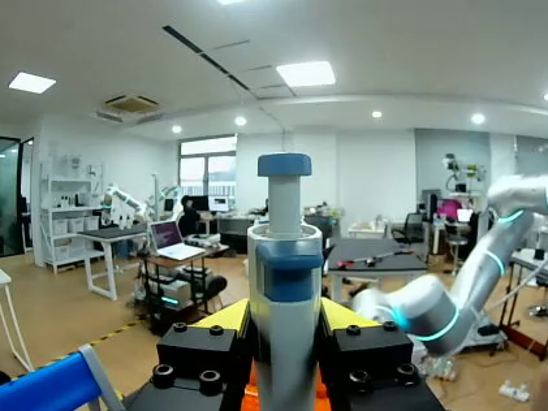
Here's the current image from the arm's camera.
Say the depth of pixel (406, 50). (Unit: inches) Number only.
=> 86.1
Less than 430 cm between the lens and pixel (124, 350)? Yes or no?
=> yes
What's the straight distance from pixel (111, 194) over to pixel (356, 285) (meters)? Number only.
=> 2.838
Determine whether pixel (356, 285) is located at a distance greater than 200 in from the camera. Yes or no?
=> no
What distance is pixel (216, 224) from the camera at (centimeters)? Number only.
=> 558.9
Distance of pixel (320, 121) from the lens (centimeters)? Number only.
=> 479.4
